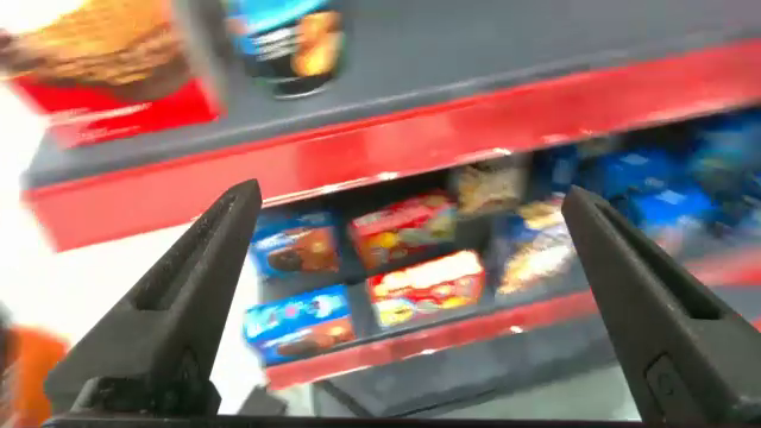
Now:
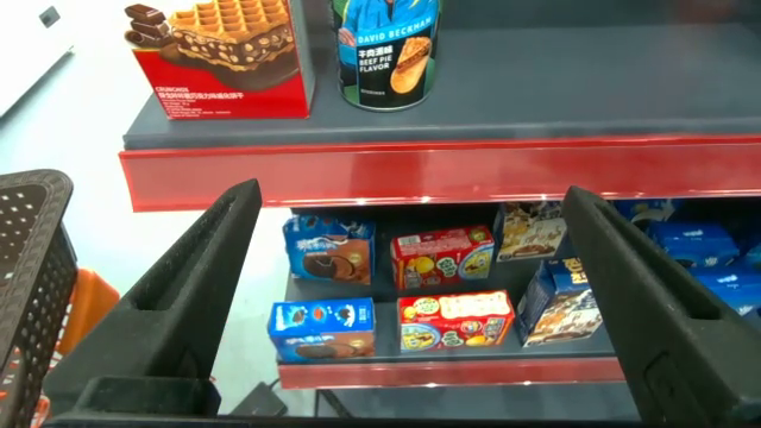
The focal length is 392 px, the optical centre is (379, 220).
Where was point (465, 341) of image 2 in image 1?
[441, 306]
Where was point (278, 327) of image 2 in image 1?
[254, 333]
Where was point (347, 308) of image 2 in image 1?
[317, 299]
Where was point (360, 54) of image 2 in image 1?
[260, 40]
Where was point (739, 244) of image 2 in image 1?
[679, 162]
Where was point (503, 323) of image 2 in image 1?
[476, 282]
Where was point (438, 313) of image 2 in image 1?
[408, 285]
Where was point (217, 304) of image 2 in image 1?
on the gripper
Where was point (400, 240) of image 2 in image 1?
[356, 221]
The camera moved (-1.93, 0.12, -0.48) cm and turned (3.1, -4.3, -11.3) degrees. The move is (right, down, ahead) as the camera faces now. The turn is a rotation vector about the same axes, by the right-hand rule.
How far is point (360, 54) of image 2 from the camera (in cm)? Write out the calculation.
Same point in image 1: (260, 40)
Lens distortion: small
Without the rotation = (260, 40) rotated by (-3.1, 4.3, 11.3) degrees = (327, 52)
Parallax in x = 327 − 360 = -33 px
Pixels from centre = 327 − 379 = -52 px
Depth = (focal length × move right − pixels from centre × move ahead) ÷ parallax = (392 × (-1.93) − (-52) × (-0.48)) ÷ (-33) = (-756.56 − 24.96) ÷ (-33) = -781.52 ÷ (-33) = 23.7 cm
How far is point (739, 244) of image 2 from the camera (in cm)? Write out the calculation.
Same point in image 1: (679, 162)
Lens distortion: small
Without the rotation = (679, 162) rotated by (-3.1, 4.3, 11.3) degrees = (732, 247)
Parallax in x = 732 − 739 = -7 px, too small to triangulate
Estimated depth ≈ 55.9 cm
